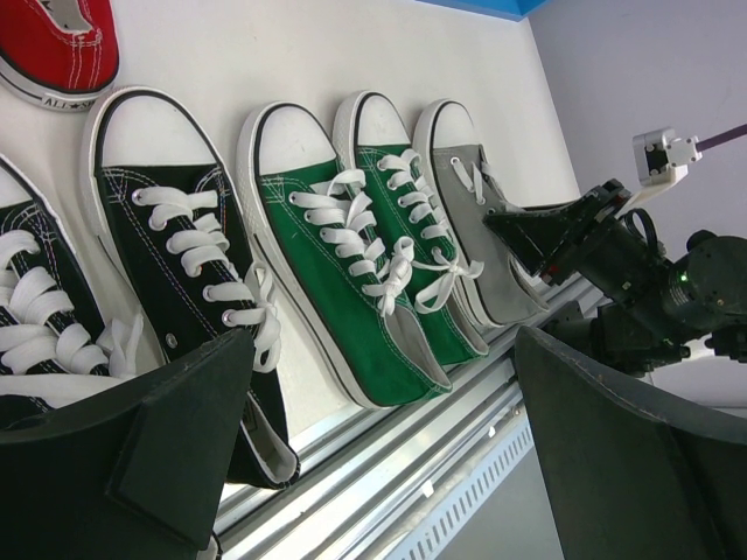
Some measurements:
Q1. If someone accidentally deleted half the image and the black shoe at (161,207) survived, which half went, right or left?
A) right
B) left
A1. A)

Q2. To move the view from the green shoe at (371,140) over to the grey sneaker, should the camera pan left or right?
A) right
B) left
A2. A)

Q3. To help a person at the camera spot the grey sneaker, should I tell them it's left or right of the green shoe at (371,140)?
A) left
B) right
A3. B)

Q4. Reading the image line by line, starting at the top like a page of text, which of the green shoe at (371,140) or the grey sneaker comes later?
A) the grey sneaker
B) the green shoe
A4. A)

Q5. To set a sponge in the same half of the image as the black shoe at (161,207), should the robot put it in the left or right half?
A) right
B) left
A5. B)

